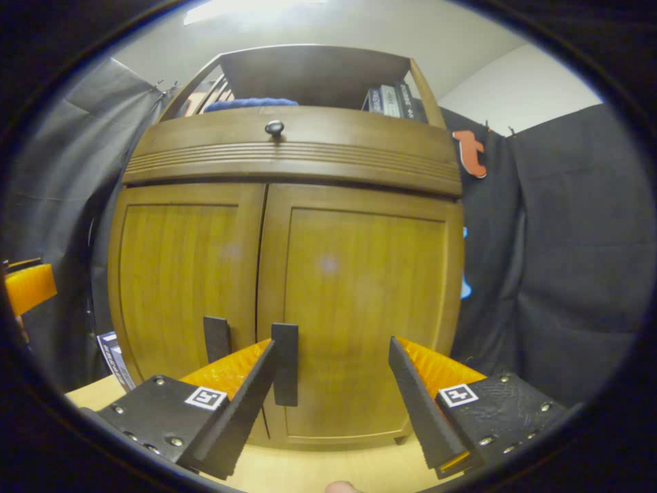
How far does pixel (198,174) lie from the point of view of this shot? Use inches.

10.0 in

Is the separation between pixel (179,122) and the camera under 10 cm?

Nope

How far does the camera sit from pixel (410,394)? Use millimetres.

88 mm

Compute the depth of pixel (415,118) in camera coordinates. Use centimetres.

40.2 cm

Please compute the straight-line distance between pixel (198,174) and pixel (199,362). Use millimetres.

306 mm

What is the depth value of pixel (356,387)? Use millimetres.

249 mm

